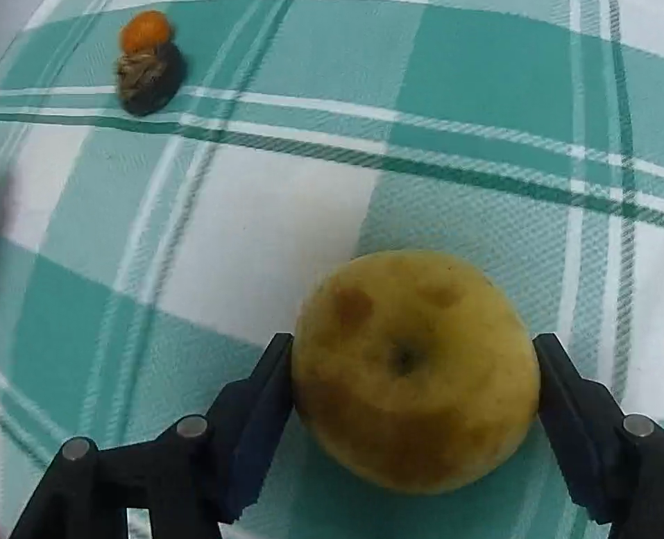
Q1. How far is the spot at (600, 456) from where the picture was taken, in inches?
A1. 2.5 in

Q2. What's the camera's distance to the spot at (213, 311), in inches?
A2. 6.2 in

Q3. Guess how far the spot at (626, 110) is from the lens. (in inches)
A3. 5.6 in

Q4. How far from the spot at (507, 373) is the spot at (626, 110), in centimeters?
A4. 14.0 cm

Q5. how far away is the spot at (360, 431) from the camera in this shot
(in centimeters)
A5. 8.7 cm

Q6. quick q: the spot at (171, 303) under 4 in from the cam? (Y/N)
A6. N

